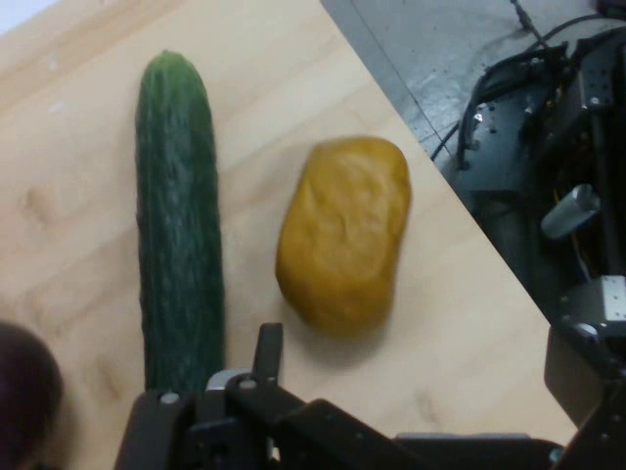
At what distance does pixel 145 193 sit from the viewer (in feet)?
0.885

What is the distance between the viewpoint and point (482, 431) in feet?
0.907

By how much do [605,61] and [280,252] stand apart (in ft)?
1.576

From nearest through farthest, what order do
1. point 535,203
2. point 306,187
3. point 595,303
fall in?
1. point 306,187
2. point 595,303
3. point 535,203

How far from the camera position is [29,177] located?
31.5 cm

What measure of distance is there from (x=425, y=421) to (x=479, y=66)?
29.68 inches

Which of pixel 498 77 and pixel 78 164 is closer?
pixel 78 164

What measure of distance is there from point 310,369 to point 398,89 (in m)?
0.708

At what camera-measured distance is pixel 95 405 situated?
0.290 meters

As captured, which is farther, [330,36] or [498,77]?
[498,77]

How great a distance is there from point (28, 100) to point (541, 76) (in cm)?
61.6

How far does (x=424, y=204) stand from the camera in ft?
0.982

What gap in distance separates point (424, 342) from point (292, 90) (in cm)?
14.7

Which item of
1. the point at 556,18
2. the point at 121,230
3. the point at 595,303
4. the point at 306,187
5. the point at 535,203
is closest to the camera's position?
the point at 306,187

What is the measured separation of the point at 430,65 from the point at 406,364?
2.392 feet

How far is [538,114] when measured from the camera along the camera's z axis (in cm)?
71.9

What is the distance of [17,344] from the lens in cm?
24.3

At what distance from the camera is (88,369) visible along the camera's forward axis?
29.3cm

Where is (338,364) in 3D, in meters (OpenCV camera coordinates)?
(0.012, 0.063, 0.287)

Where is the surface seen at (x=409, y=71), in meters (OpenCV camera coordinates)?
(0.149, -0.252, 0.923)

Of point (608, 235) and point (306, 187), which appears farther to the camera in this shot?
point (608, 235)

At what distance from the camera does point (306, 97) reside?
31.4 centimetres

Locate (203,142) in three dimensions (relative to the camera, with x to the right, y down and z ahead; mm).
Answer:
(-52, -44, 282)
